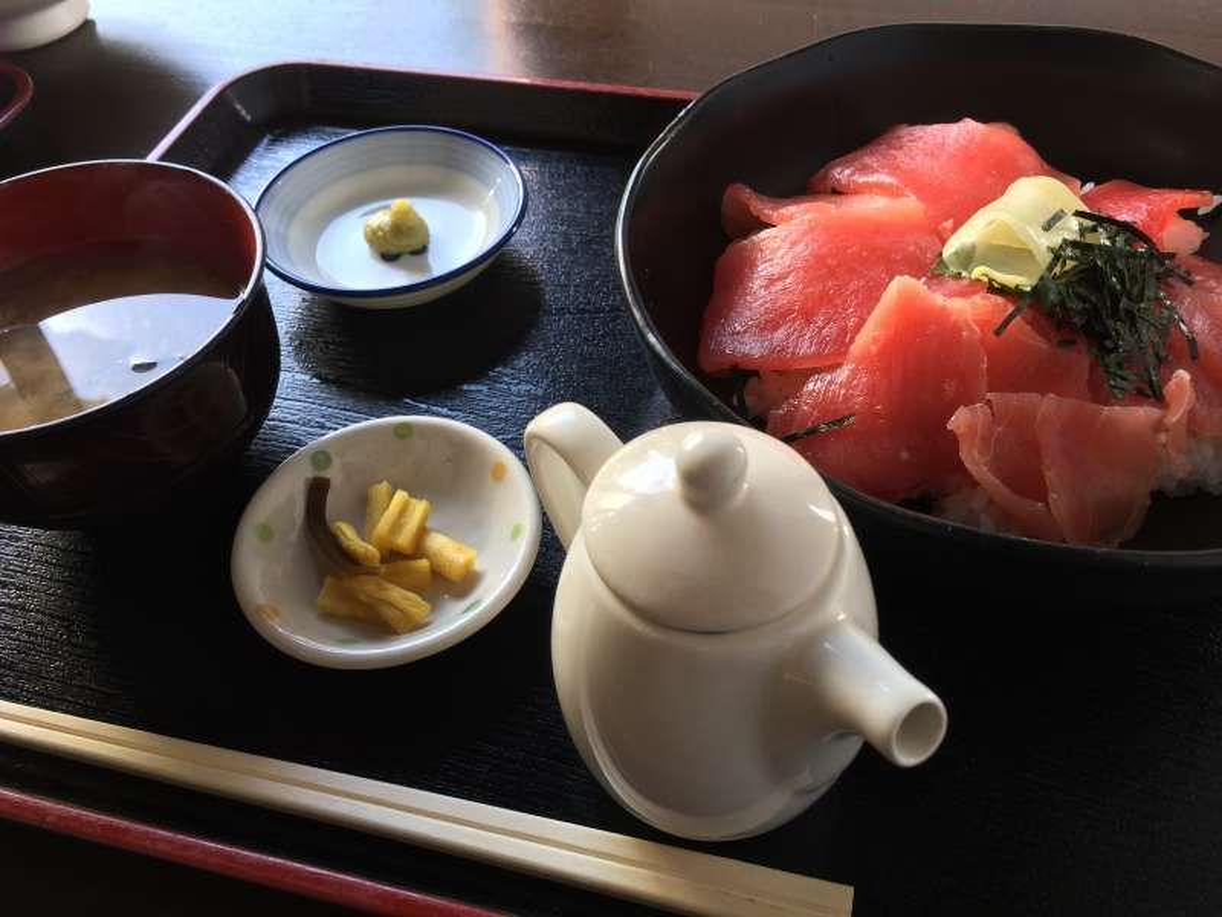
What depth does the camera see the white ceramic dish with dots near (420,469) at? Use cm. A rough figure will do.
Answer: 45
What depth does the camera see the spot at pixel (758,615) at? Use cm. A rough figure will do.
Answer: 31
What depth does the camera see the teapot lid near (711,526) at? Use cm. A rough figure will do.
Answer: 31
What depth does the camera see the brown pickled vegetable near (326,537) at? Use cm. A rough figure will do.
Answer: 43
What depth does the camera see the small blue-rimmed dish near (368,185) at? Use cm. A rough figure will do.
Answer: 56
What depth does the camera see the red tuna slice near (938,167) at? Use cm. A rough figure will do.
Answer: 51
